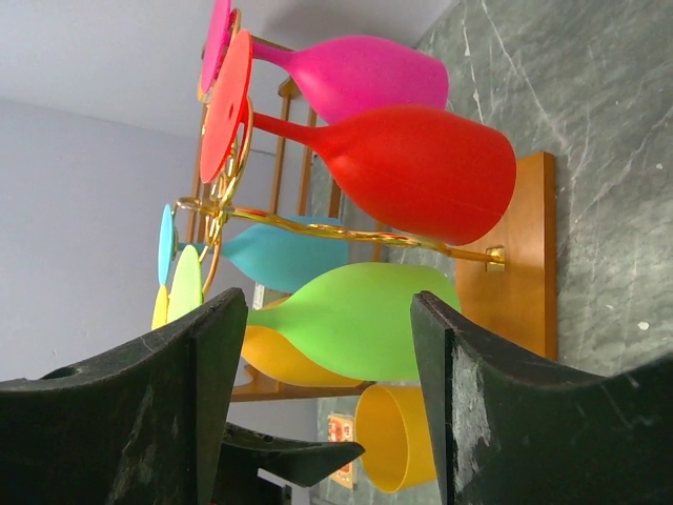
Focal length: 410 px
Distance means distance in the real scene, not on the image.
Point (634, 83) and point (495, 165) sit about 22.6 cm from each other.
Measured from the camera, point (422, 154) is 22.9 cm away.
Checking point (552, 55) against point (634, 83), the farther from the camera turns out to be point (552, 55).
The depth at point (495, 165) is 24.3 cm.
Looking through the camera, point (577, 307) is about 38.1 cm away.
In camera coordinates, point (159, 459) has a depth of 8.0 cm.
